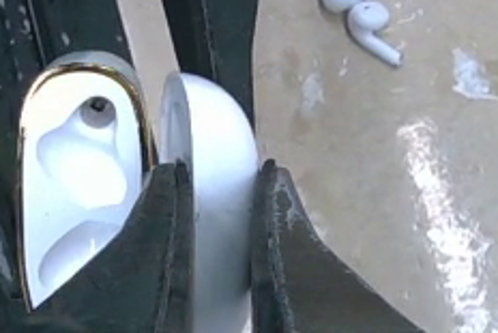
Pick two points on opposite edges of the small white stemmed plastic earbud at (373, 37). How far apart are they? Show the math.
Actual size ≈ 2.5 cm
Edges: (363, 4), (380, 59)
Apparent size = sqrt((380 - 363)^2 + (59 - 4)^2) = 58 px
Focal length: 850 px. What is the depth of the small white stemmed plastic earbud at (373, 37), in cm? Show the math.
Distance from the camera = focal length * actual size / apparent size = 850 * 2.5 / 58 = 36.6 cm
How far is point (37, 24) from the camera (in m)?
0.381
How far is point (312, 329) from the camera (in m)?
0.076
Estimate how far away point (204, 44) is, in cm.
15.4
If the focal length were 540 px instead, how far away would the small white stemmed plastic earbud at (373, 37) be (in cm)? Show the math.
Distance from the camera = focal length * actual size / apparent size = 540 * 2.5 / 58 = 23.3 cm
